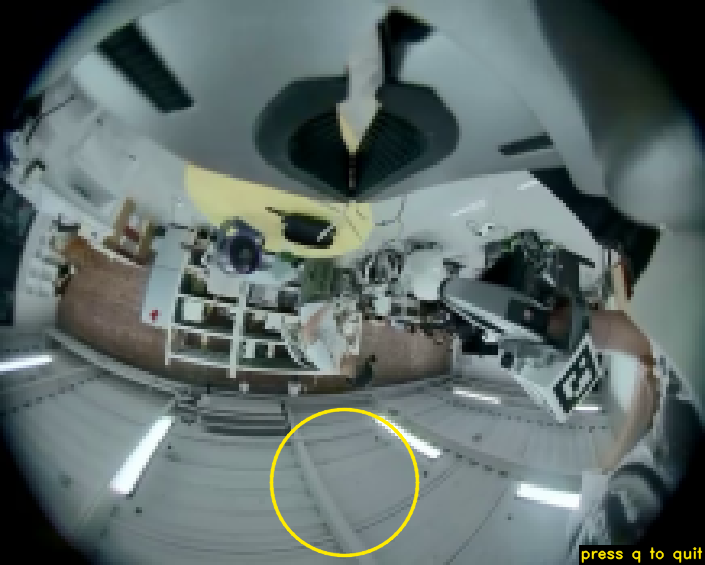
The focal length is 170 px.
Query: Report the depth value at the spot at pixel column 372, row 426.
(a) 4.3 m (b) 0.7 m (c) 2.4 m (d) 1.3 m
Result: c
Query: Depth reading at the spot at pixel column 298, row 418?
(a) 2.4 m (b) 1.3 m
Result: a
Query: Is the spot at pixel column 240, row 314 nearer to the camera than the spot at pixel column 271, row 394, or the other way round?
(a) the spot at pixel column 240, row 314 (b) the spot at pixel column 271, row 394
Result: a
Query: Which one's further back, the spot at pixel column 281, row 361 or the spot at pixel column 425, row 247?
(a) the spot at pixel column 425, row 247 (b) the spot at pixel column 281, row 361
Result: b
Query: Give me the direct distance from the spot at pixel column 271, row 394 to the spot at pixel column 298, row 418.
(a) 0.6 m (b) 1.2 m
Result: a
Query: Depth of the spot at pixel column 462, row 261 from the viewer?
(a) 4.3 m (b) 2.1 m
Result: b
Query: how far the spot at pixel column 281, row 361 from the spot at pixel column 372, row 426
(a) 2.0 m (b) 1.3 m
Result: a
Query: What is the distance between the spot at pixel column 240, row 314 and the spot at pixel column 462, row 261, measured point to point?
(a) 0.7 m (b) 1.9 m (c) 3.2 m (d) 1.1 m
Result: c
